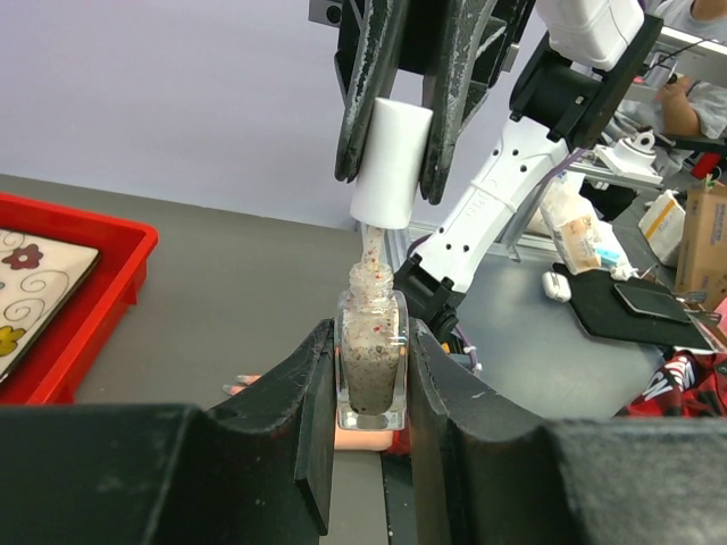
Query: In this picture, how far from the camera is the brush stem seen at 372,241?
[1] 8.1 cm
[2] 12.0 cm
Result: 2
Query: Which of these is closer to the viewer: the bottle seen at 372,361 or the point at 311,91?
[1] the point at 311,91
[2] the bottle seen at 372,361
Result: 2
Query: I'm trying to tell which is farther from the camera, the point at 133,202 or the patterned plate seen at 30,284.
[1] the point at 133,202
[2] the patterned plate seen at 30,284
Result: 1
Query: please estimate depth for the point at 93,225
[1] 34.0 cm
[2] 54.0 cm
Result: 2
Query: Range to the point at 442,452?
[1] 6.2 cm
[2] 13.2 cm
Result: 1
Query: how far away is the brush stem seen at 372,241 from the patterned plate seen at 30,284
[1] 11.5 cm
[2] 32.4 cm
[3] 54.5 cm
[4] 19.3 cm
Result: 3
